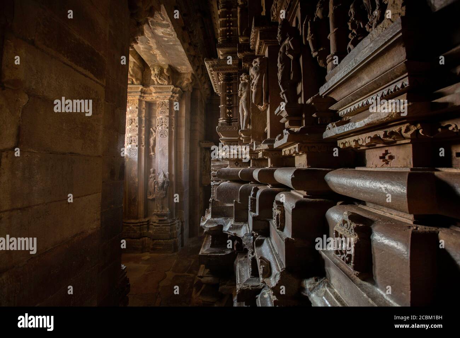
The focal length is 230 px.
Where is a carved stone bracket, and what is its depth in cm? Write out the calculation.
Position in the image: (354, 242)
Edges: (348, 211), (359, 272)
Apparent size = sqrt((359 - 348)^2 + (272 - 211)^2) = 62 px
Real size ≈ 31.7 cm
Depth = focal length * real size / apparent size = 230 * 31.7 / 62 = 117.6 cm
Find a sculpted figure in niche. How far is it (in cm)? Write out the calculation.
Position in the image: (288, 62)
Edges: (285, 18), (290, 102)
Apparent size = sqrt((290 - 285)^2 + (102 - 18)^2) = 84 px
Real size ≈ 83.7 cm
Depth = focal length * real size / apparent size = 230 * 83.7 / 84 = 229.2 cm
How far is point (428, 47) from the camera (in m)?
1.018
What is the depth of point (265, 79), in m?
2.973
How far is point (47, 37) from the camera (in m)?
1.462
